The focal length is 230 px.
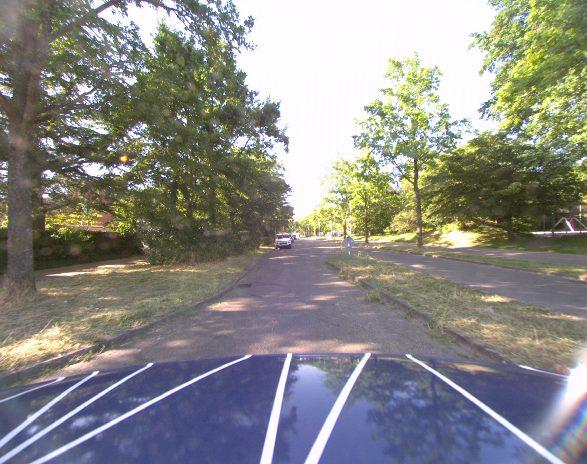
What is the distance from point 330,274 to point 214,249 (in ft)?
21.1

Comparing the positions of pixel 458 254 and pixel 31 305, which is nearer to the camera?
pixel 31 305

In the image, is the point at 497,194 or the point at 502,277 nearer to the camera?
the point at 502,277

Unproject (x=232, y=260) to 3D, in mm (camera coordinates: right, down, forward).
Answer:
(-3755, 1768, 14077)

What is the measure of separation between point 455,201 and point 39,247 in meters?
30.7

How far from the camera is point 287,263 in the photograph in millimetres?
13528

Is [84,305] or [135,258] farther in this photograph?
[135,258]

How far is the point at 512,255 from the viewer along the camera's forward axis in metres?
13.5

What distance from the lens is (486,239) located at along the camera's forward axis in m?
20.7

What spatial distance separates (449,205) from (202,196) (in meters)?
20.8

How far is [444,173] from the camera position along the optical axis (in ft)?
60.1

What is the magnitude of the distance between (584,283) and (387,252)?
12.6 meters

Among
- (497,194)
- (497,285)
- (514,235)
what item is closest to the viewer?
(497,285)

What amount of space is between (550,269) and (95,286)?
16115 millimetres

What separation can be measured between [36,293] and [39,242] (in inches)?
481

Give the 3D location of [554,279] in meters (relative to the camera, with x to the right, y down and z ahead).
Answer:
(8.78, 1.62, 7.94)

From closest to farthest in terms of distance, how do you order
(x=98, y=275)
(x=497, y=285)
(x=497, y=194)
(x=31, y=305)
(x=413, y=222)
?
(x=31, y=305) < (x=497, y=285) < (x=98, y=275) < (x=497, y=194) < (x=413, y=222)

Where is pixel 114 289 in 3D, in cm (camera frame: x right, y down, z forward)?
(-545, 174, 689)

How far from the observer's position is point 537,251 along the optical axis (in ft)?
47.0

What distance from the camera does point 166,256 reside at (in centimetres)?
1086

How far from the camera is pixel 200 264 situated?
11.6 meters

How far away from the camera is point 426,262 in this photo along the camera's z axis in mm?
12459

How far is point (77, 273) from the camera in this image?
36.1ft
